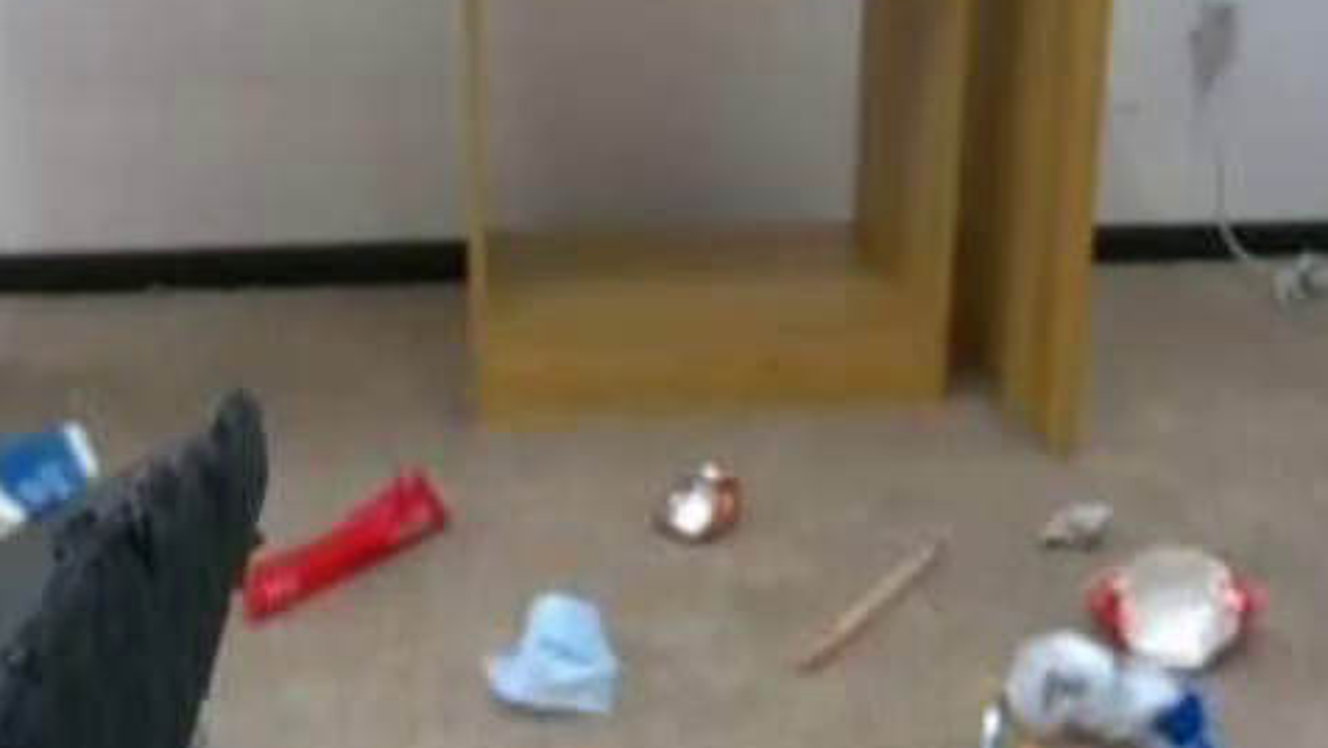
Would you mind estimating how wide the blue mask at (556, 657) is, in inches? About 4.0 in
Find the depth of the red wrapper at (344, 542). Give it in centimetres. About 125.6 cm
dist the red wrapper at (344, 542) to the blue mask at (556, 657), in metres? About 0.286 m
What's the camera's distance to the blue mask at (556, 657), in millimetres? About 1085 mm
